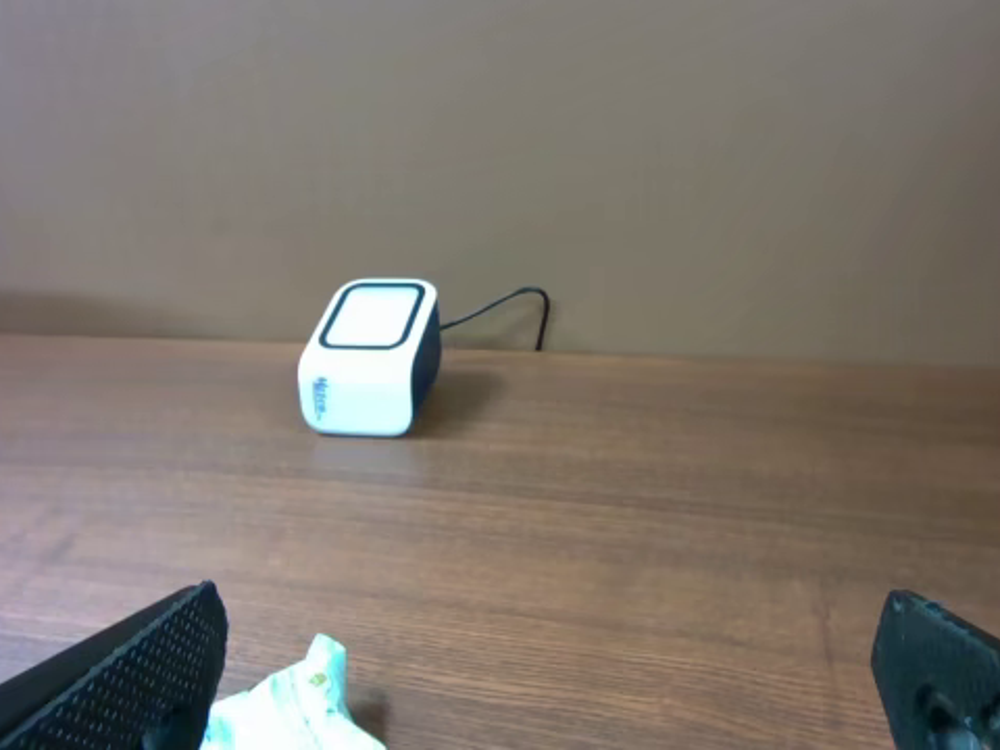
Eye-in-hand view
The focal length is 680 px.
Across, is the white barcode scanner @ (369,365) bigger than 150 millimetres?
no
